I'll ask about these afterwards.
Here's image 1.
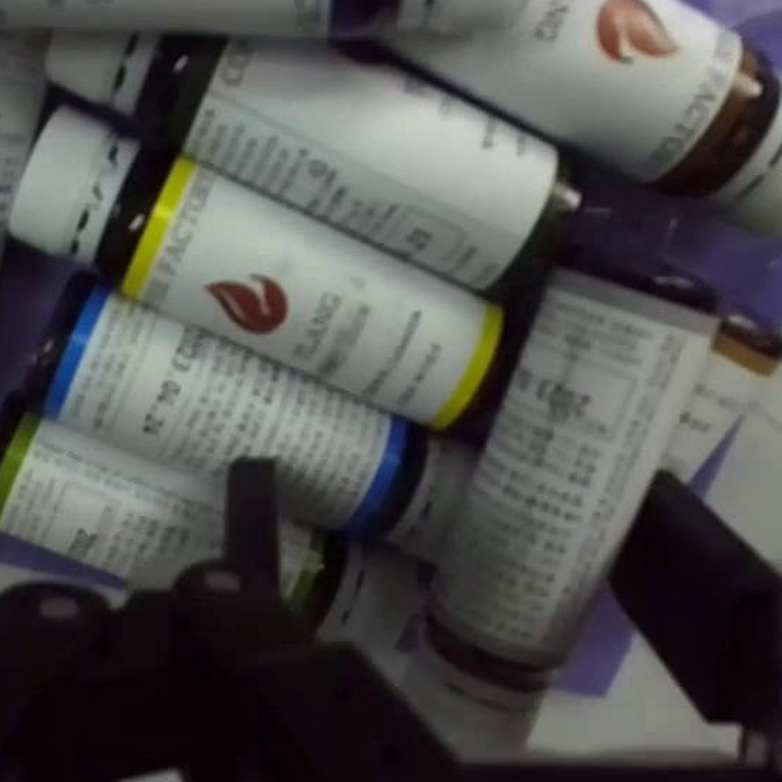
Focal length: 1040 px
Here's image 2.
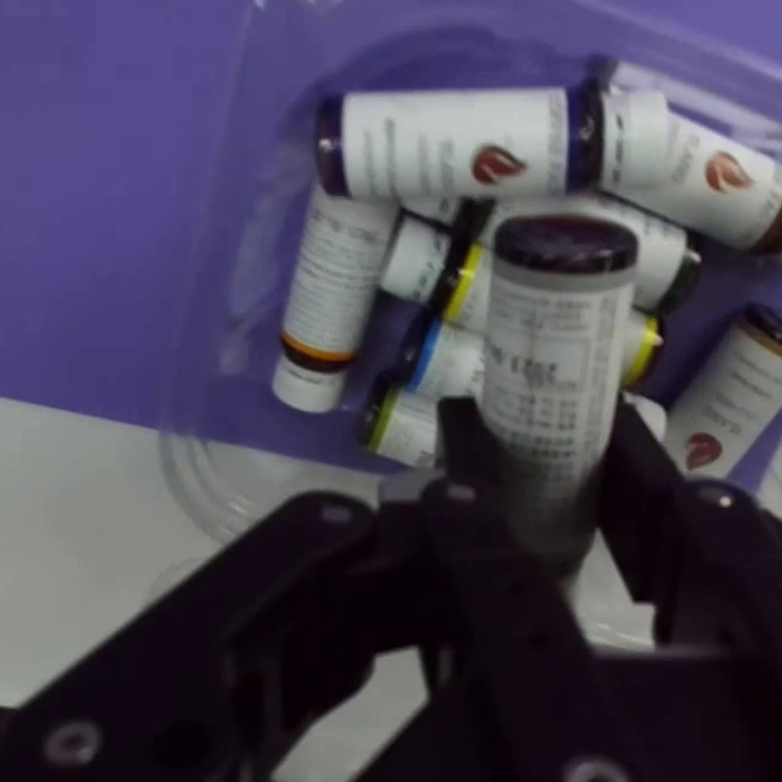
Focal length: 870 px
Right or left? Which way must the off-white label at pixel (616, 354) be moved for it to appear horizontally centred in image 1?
left
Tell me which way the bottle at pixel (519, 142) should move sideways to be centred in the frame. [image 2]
left
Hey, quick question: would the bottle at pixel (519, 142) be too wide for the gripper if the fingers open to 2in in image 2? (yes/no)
no
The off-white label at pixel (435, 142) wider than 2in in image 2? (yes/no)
no
